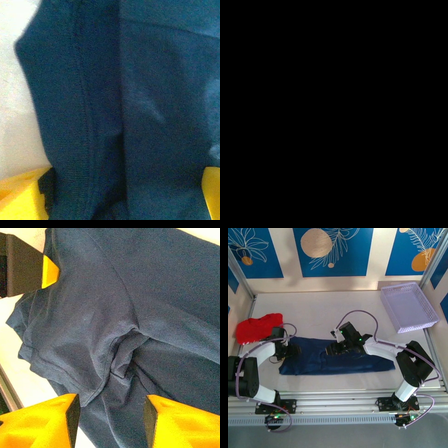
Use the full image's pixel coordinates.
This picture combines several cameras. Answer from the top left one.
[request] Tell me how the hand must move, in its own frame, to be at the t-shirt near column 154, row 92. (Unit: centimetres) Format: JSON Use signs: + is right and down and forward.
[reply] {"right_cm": 1.0, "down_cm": -4.5, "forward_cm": 0.4}
